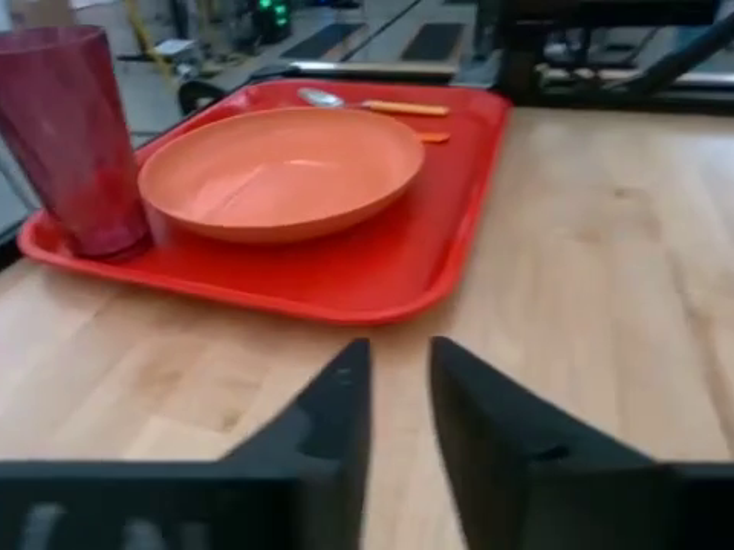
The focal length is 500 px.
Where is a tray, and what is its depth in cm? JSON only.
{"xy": [367, 275], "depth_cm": 35.8}
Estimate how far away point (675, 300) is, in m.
0.317
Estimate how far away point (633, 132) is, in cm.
53.9
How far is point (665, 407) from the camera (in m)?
0.252
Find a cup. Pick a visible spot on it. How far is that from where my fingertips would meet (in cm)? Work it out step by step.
Where the fingertips would meet: pixel (395, 366), depth: about 11.0 cm
Cup: pixel (37, 71), depth: about 29.0 cm
Forward = object depth - fingertip depth = 29.0 - 11.0 = 18.0 cm
Right of the fingertips: about -19.5 cm
Down from the fingertips: about -14.3 cm
Total distance = sqrt(forward^2 + right^2 + down^2) = sqrt(18.0^2 + (-19.5)^2 + (-14.3)^2) = 30.1 cm
